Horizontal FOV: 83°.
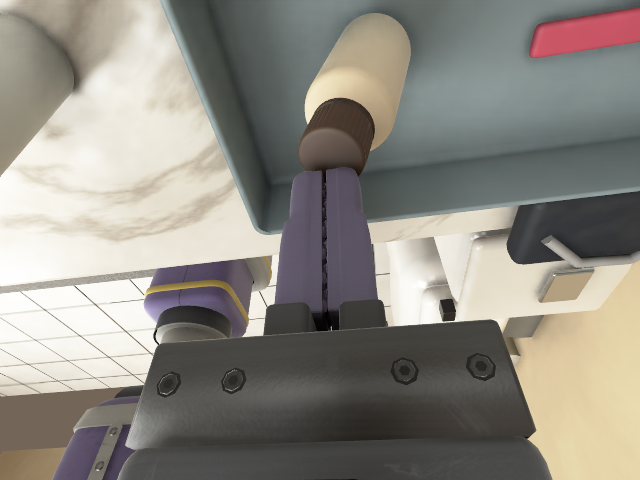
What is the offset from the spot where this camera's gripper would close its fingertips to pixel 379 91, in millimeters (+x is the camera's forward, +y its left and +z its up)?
(-1, -18, 34)

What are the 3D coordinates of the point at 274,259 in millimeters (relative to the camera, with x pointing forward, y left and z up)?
(1686, 213, -91)

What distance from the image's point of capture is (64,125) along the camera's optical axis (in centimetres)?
21.4

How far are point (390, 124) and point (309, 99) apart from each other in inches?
1.26

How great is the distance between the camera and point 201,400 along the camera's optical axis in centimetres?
6.6

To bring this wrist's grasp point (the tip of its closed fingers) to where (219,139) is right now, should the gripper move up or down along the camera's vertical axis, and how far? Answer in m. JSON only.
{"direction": "up", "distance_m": 0.027}

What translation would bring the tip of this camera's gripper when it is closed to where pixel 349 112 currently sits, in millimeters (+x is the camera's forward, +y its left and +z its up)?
(-8, -7, 24)

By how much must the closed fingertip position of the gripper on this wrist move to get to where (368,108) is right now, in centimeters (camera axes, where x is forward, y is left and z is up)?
(-0.2, -1.4, 2.8)

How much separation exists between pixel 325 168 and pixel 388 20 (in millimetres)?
85

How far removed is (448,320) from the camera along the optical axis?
2.827 feet

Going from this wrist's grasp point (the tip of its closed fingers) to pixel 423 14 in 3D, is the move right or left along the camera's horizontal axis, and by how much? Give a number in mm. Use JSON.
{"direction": "right", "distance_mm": 46}

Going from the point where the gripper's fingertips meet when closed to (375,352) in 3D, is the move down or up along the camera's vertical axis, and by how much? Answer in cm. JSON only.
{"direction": "down", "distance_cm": 4.0}

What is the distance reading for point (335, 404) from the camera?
0.203 ft

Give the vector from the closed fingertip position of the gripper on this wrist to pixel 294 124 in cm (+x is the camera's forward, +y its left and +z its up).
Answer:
(8.2, 1.8, 4.9)

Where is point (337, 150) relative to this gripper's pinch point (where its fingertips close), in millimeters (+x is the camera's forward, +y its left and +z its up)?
(-10, -3, 11)

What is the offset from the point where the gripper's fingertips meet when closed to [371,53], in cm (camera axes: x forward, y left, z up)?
(0.7, -1.7, 5.2)

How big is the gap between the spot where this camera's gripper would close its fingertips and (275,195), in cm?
10.9

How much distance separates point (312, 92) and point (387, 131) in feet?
0.104

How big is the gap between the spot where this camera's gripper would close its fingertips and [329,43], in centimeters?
9.3

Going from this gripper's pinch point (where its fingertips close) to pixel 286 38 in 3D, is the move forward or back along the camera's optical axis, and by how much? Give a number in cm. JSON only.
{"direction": "forward", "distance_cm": 4.8}
